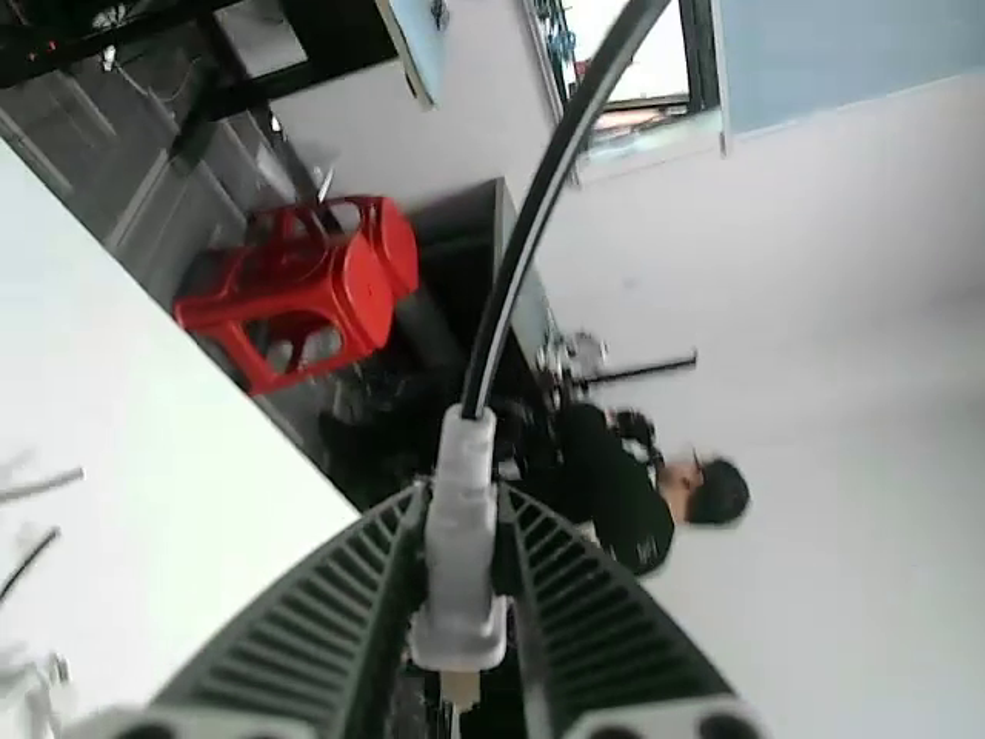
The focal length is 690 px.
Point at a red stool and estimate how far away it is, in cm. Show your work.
Position in the image: (302, 284)
Opposite edges: (238, 363), (364, 237)
Size in the image = sqrt((364 - 238)^2 + (363 - 237)^2) = 178 px
Actual size: about 47.2 cm
Depth = focal length * actual size / size in the image = 690 * 47.2 / 178 = 183.0 cm
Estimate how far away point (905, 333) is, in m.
3.172
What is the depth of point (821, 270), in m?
2.802
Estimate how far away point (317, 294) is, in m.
1.710
